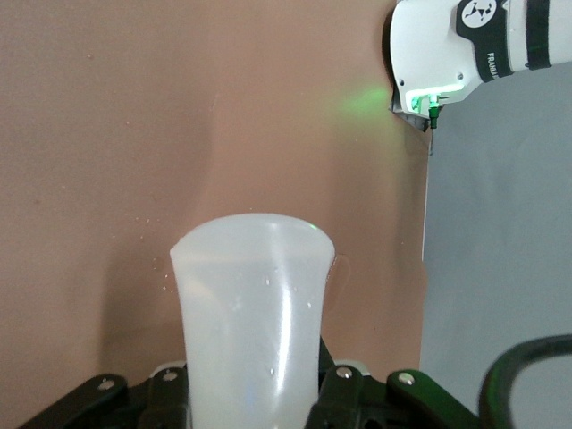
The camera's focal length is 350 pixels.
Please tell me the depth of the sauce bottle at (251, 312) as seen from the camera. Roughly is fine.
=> approx. 0.11 m
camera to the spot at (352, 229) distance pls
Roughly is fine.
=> approx. 0.45 m
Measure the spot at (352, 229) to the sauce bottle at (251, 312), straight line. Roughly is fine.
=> approx. 0.35 m
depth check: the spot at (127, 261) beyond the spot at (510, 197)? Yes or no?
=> no
